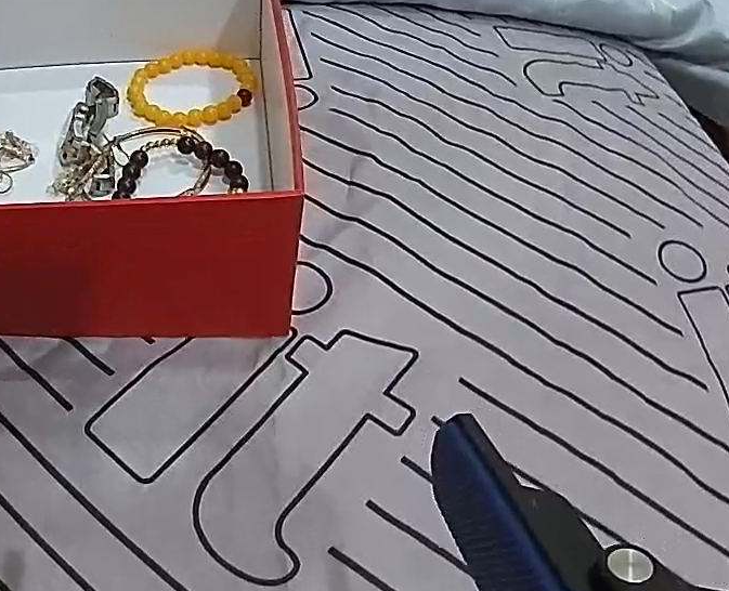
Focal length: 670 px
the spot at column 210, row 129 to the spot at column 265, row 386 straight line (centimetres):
14
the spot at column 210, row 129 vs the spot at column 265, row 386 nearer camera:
spot at column 265, row 386
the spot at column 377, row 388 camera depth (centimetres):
23
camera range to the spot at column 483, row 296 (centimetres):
26
